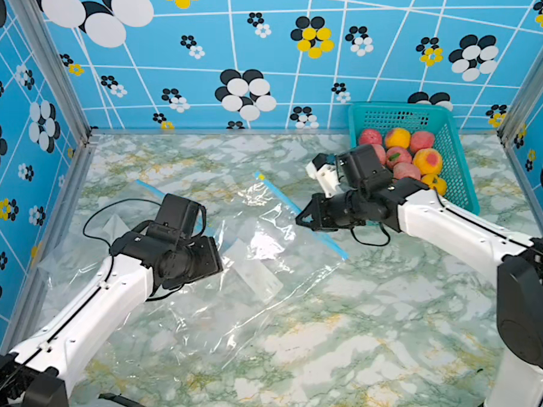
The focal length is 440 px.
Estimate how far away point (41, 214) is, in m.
1.069
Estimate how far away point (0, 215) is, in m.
0.909
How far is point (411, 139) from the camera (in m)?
1.143
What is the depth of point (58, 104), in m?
1.146
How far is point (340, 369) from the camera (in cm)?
83.9
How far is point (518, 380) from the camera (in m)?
0.572
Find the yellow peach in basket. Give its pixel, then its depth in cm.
(399, 137), 114.3 cm
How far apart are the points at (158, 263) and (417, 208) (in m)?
0.367
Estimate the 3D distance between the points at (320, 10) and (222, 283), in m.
0.637
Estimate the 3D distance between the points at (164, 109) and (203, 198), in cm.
29.7
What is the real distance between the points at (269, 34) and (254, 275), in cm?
55.6
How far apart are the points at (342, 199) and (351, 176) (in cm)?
5.4
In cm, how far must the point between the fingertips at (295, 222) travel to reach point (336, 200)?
12.8
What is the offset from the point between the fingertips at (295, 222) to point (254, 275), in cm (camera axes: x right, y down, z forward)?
-8.4, 10.9, 1.1
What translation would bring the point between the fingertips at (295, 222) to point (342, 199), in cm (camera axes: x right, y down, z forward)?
7.7, -5.3, -10.7
